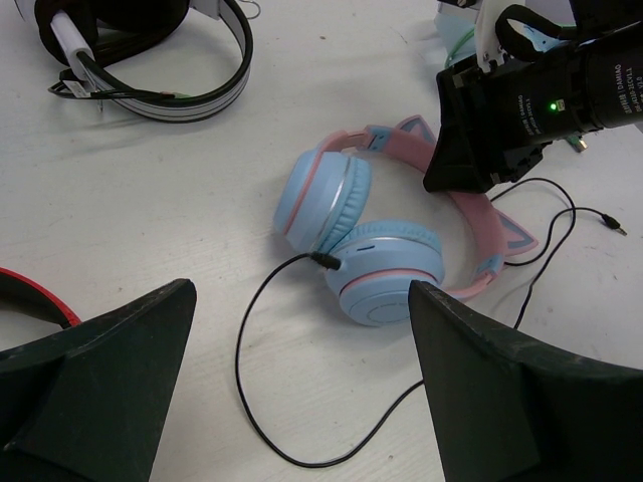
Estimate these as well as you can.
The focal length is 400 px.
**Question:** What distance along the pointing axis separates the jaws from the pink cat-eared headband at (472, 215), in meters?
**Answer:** 0.175 meters

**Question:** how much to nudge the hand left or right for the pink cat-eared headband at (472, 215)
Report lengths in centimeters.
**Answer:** right by 15.3 centimeters

